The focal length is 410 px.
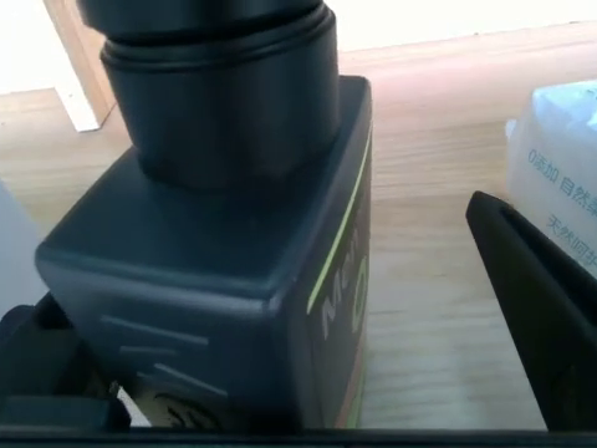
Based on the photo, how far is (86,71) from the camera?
0.273m

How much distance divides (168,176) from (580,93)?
0.158 metres

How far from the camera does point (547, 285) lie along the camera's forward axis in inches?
3.38

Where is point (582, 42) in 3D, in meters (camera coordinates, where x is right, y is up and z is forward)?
(0.209, 0.133, 0.300)

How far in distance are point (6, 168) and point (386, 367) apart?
262mm

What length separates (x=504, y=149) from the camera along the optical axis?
0.722ft

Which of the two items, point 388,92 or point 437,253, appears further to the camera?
point 388,92

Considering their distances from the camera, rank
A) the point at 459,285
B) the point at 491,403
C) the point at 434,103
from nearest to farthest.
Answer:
the point at 491,403, the point at 459,285, the point at 434,103

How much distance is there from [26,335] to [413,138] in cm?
21.2

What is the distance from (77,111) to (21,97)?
115 mm

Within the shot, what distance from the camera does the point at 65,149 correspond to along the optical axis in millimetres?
263

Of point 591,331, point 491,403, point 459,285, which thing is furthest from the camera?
point 459,285

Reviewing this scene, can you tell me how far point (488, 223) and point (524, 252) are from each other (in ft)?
0.053

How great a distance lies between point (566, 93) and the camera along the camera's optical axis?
15.2cm

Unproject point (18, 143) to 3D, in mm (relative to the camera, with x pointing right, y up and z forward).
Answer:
(-198, 57, 278)

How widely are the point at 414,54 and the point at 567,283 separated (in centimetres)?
27.0

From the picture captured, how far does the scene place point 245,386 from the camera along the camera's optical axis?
2.08 inches

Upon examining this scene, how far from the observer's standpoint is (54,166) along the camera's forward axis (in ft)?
0.822

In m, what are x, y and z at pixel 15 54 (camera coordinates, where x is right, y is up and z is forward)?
(-0.237, 0.142, 0.329)

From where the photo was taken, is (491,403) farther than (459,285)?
No

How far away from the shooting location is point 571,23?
0.323 m

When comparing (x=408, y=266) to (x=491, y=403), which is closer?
(x=491, y=403)

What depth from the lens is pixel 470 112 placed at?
24.8 centimetres
